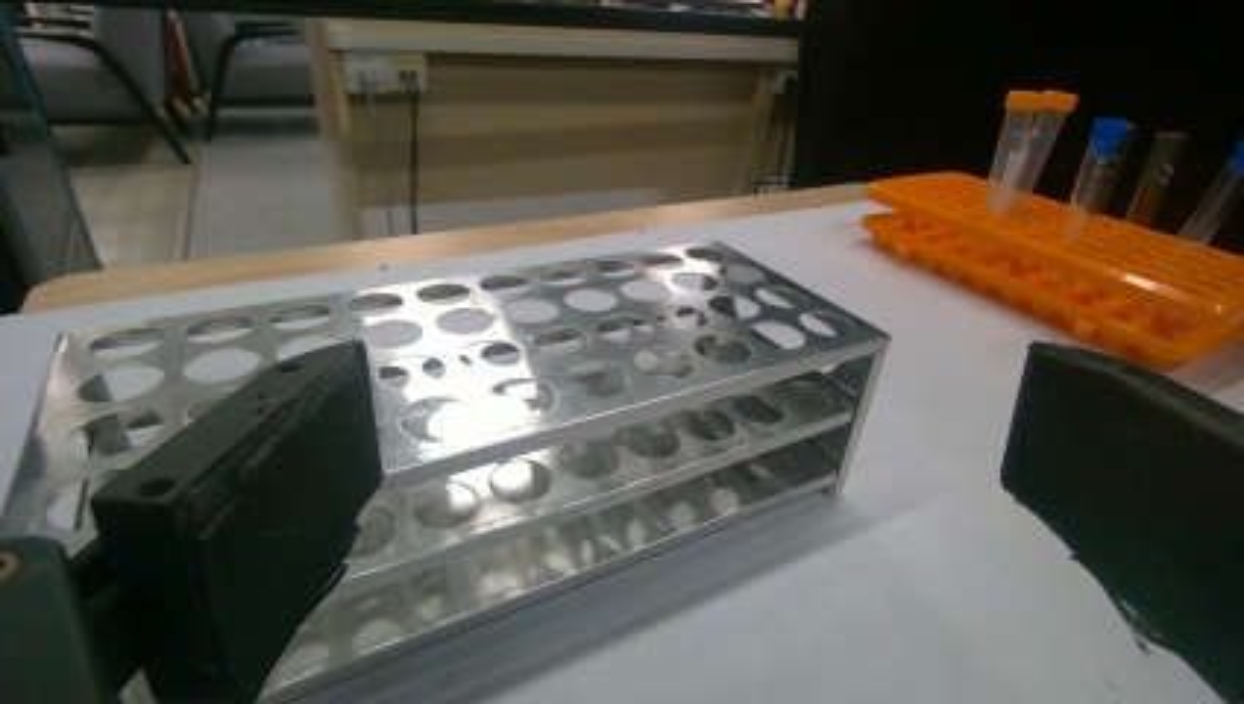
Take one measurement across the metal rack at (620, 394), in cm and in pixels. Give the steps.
Real span ~ 11.6 cm
Opposite edges: (424, 284), (472, 621)
Apparent span = sqrt((472 - 424)**2 + (621 - 284)**2) = 340 px
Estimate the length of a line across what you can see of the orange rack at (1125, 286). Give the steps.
Real span ~ 7.3 cm
Opposite edges: (1038, 316), (1070, 209)
Apparent span = sqrt((1070 - 1038)**2 + (316 - 209)**2) = 112 px
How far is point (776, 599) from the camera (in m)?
0.21
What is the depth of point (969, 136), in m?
1.29
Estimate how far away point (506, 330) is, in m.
0.21
